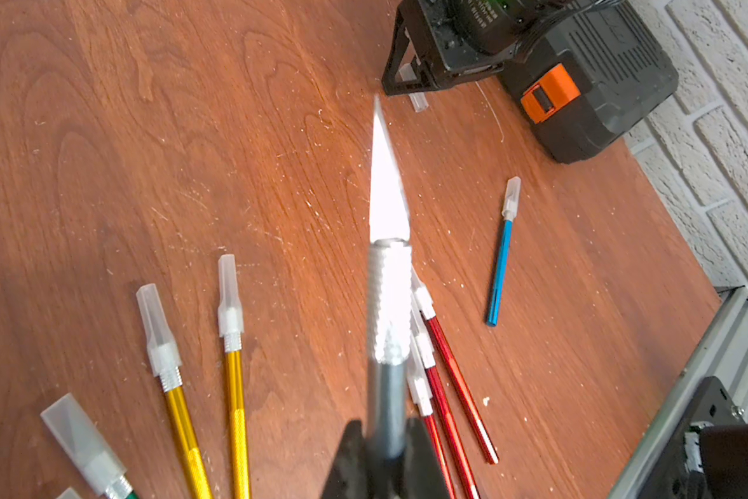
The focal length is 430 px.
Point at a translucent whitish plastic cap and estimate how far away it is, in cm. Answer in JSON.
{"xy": [63, 417], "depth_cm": 18.0}
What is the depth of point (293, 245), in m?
0.271
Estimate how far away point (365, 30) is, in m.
0.392
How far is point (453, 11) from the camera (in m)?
0.305
